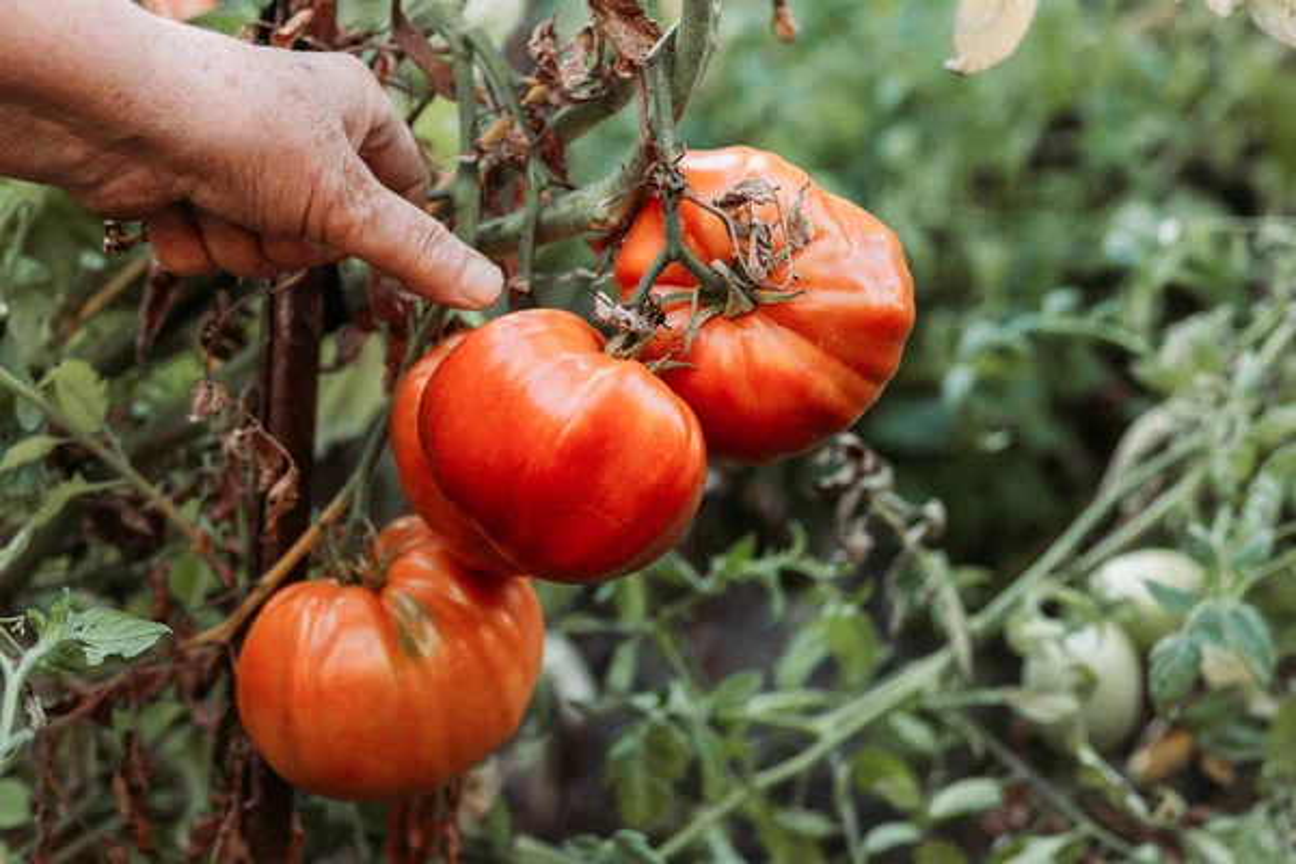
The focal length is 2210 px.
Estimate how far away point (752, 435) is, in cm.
72.4
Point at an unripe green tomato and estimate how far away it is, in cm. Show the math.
Location: (1107, 687)
Opposite edges: (1061, 640), (1130, 733)
Size in pixels = √((1130 − 1061)² + (733 − 640)²) = 116 px
Real size ≈ 6.0 cm
Depth = focal length × real size ÷ size in pixels = 2210 × 6.0 ÷ 116 = 114.3 cm
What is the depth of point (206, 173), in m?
0.755
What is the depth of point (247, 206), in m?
0.765
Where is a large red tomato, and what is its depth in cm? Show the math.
Location: (787, 340)
Opposite edges: (724, 150), (821, 441)
Size in pixels = √((821 − 724)² + (441 − 150)²) = 307 px
Real size ≈ 10.0 cm
Depth = focal length × real size ÷ size in pixels = 2210 × 10.0 ÷ 307 = 72.0 cm
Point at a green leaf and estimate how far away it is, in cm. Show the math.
Location: (93, 636)
Opposite edges: (42, 640), (169, 631)
Size in pixels = √((169 − 42)² + (640 − 631)²) = 127 px
Real size ≈ 4.1 cm
Depth = focal length × real size ÷ size in pixels = 2210 × 4.1 ÷ 127 = 71.3 cm
